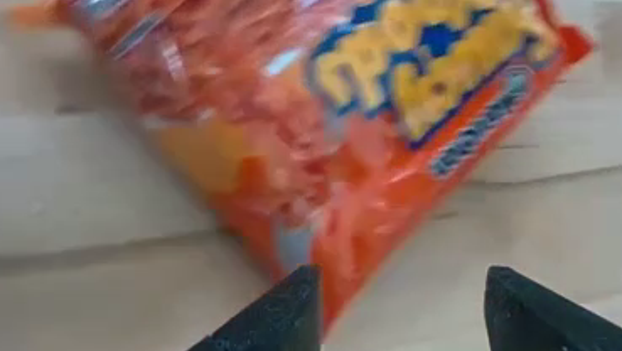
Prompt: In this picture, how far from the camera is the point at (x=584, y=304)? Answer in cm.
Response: 22.3

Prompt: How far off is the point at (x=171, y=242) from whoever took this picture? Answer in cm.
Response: 17.0

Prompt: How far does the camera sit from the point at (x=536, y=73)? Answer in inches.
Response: 7.0

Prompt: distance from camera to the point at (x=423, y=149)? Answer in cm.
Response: 16.5

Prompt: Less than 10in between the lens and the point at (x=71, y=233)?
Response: Yes

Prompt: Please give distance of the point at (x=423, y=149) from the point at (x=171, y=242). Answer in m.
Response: 0.082

